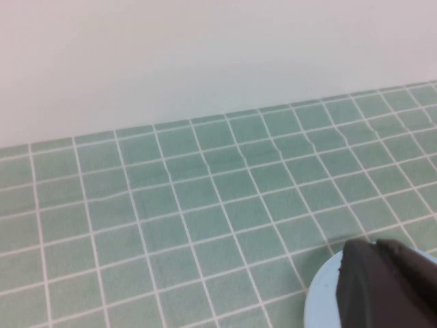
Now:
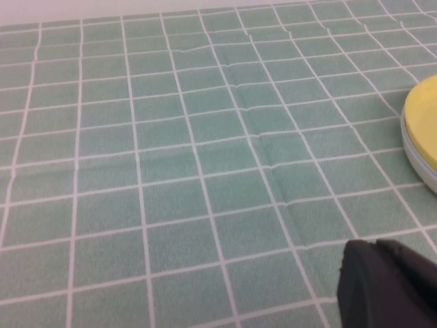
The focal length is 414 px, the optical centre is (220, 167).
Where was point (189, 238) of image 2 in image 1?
out of view
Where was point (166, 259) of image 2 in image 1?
out of view
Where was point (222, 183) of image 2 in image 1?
out of view
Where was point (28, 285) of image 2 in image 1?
out of view
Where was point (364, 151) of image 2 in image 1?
out of view
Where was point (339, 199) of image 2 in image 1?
out of view
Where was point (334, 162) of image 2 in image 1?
out of view
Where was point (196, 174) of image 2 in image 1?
out of view
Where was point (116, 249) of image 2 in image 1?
out of view
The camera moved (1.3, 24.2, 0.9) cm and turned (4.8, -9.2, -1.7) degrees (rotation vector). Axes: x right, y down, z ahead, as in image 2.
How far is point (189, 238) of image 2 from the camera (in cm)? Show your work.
In image 1: out of view, so can't triangulate
Depth by eye ~ 30.0 cm
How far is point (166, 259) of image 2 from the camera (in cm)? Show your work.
In image 1: out of view, so can't triangulate
Depth by eye ~ 28.7 cm
